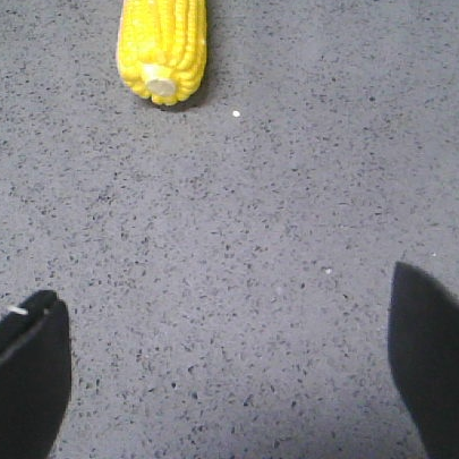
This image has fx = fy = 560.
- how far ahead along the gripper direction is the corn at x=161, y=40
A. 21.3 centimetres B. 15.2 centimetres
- A.
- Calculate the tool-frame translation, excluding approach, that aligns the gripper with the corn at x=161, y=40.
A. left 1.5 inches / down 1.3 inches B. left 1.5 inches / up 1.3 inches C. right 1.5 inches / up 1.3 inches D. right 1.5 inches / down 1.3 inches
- B.
